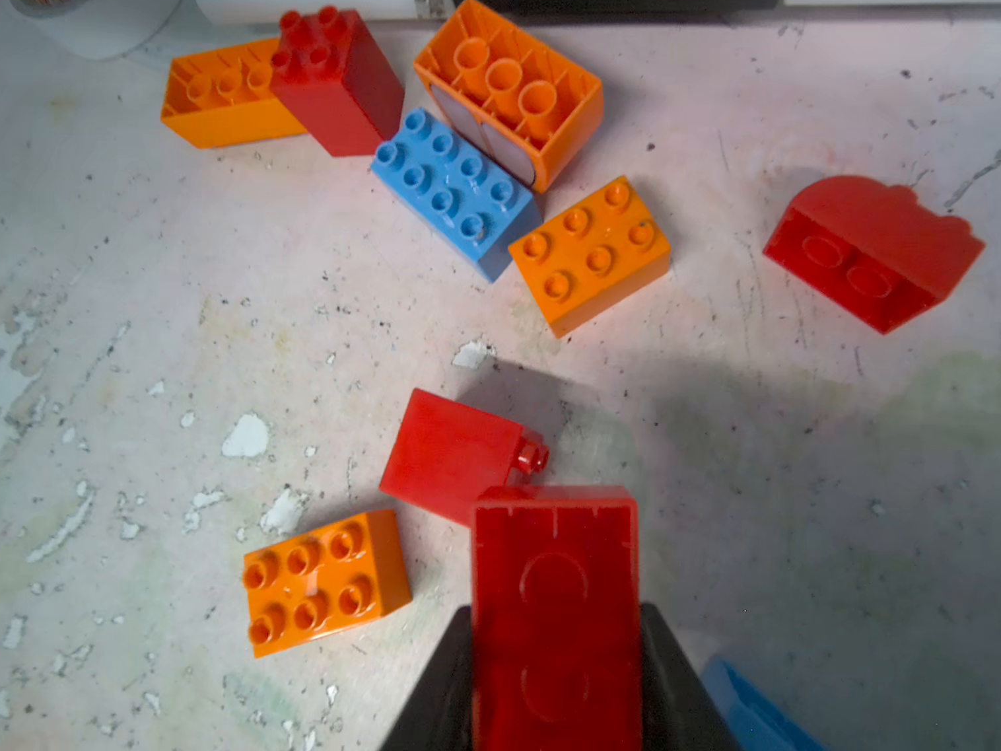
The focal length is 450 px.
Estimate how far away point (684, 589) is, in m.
0.146
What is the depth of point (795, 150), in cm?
16.9
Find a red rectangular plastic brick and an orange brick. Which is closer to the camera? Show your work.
Red rectangular plastic brick: at (555, 537), depth: about 8.4 cm
Orange brick: at (599, 251), depth: about 15.1 cm
Compare the depths: 8.4 < 15.1
Answer: red rectangular plastic brick
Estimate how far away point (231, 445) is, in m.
0.188
